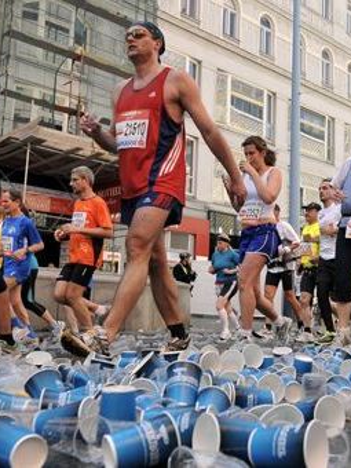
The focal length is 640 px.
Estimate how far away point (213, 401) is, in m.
2.170
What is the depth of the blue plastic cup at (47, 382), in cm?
237.9
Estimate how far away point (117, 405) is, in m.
1.887
